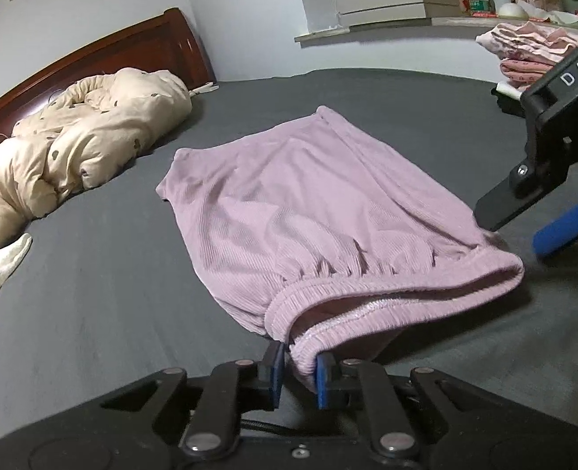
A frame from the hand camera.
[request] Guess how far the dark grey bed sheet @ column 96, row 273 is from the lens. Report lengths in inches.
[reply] 12.2 in.
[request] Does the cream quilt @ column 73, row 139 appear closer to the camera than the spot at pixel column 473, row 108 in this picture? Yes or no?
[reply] No.
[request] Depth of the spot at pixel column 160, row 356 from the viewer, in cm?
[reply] About 19.0 cm.
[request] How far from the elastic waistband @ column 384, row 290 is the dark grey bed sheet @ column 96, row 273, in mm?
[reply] Roughly 301 mm in a straight line.
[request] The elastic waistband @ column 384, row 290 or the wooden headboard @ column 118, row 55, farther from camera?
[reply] The more distant is the wooden headboard.
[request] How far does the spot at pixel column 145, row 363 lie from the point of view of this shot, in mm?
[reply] Roughly 188 mm.
